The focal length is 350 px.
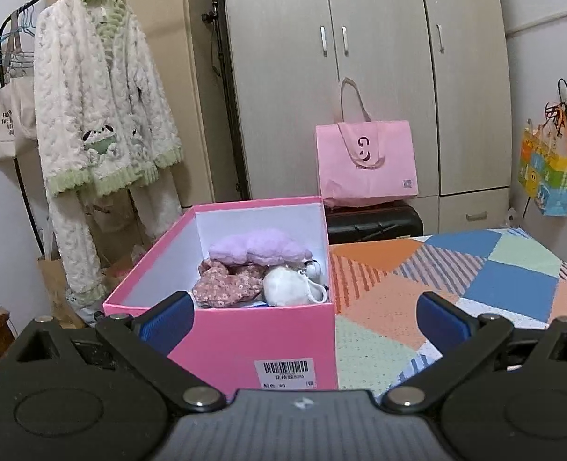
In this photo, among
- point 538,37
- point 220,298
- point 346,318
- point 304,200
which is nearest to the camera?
point 220,298

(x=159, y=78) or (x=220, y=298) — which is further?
(x=159, y=78)

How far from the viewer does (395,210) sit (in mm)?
1076

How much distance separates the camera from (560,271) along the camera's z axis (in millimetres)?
404

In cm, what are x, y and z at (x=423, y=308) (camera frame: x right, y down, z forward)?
(5.4, 3.0, 12.5)

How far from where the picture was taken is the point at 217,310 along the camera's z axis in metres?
0.262

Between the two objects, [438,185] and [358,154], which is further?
[438,185]

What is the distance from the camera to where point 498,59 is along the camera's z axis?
102.5 centimetres

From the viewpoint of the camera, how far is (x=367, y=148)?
1072 mm

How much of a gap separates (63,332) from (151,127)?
1.155 metres

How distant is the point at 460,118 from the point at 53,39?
1.355m

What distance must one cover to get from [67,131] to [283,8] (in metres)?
0.782

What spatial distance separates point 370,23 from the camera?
1.010 metres

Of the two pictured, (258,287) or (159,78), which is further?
(159,78)

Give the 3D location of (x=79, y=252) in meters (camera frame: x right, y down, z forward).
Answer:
(-0.586, 0.070, 0.882)

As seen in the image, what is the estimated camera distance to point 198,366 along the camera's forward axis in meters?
0.289

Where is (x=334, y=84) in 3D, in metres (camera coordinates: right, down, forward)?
(0.169, -0.487, 1.092)

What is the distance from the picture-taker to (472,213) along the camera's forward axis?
1.257 metres

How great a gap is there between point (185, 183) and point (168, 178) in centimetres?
8.5

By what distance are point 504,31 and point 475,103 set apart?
1.121 ft

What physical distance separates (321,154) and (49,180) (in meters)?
0.810

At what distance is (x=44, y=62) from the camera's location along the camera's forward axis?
690 mm

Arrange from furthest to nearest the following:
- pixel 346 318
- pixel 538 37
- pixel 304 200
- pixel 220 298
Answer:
pixel 538 37 → pixel 304 200 → pixel 346 318 → pixel 220 298
